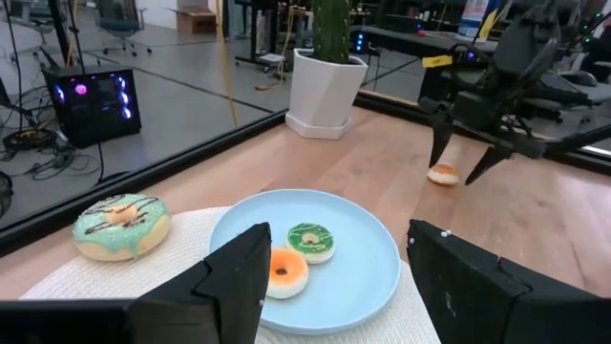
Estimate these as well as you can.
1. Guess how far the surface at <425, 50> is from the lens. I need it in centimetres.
104.0 centimetres
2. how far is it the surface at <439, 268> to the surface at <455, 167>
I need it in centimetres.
51.1 centimetres
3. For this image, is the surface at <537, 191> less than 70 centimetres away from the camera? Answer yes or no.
yes
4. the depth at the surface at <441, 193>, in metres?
0.461 metres
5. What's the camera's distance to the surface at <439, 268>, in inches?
3.3 inches
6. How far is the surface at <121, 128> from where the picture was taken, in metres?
2.267 metres
